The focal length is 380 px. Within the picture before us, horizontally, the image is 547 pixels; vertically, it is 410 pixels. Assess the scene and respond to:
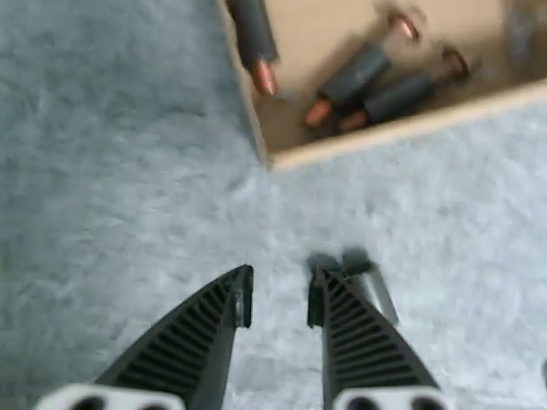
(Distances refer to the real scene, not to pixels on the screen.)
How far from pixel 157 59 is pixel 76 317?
13.8 cm

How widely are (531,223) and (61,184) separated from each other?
0.248 m

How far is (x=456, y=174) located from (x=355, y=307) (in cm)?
13.1

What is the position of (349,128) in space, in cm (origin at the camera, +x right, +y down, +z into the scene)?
(3.2, -3.8, 18.9)

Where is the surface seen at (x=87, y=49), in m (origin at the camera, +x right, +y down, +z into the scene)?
(-0.097, -0.078, 0.192)

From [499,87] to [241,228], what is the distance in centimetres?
15.4

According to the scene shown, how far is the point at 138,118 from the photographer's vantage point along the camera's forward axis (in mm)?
195

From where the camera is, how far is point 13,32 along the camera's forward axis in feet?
0.620

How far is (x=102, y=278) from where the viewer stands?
7.84 inches

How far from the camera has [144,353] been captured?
85 millimetres

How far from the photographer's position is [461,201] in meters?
0.208

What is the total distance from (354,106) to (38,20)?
0.162 metres

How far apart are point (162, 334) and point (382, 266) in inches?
5.58

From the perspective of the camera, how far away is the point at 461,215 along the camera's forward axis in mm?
209

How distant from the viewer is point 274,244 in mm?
203

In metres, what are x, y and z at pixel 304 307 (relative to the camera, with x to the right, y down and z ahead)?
(0.011, 0.055, 0.207)

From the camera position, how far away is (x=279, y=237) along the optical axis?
203mm

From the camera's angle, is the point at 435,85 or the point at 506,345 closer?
the point at 435,85

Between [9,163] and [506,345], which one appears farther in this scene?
[506,345]

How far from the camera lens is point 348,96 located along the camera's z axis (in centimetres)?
18.4
